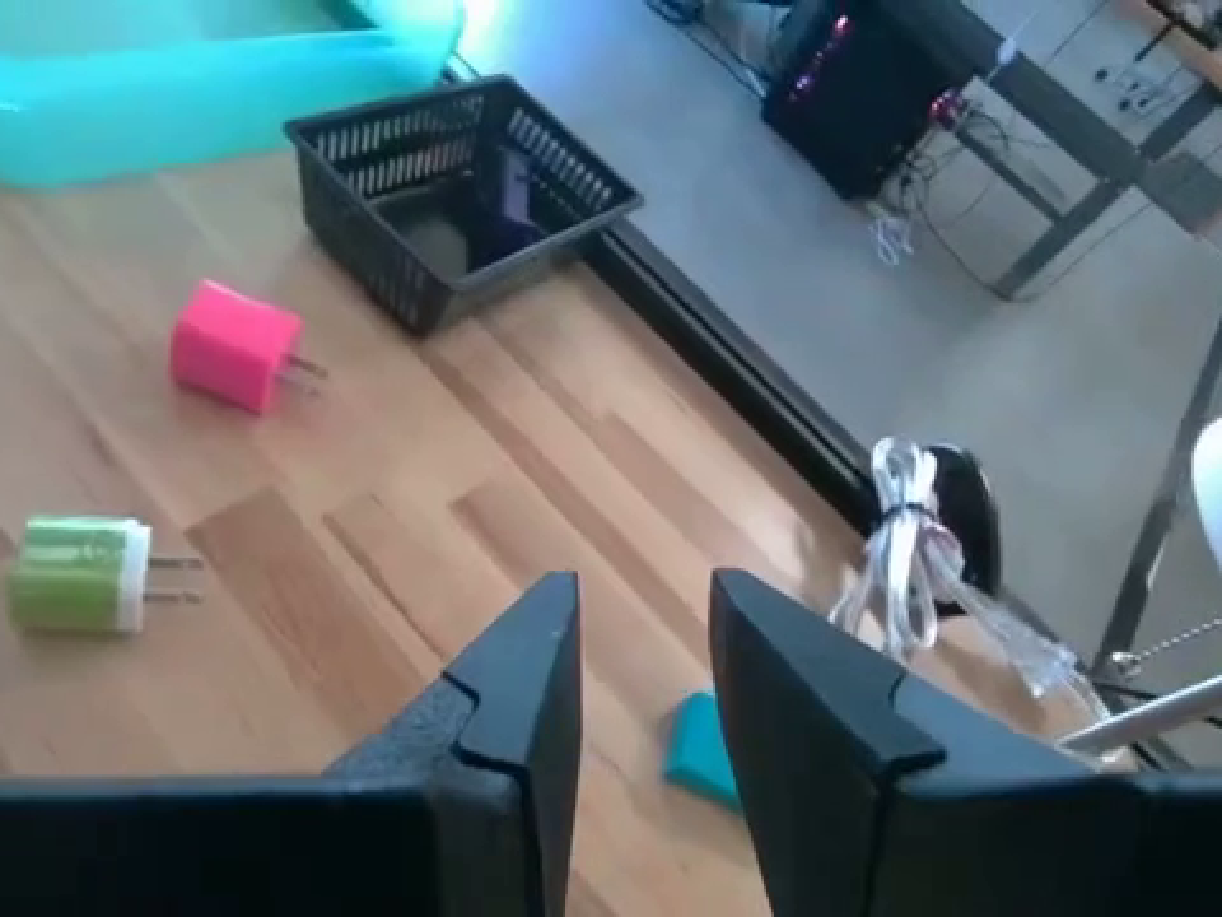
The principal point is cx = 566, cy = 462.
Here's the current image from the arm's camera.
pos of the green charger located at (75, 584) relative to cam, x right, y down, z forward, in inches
(-5.8, 1.4, 9.5)
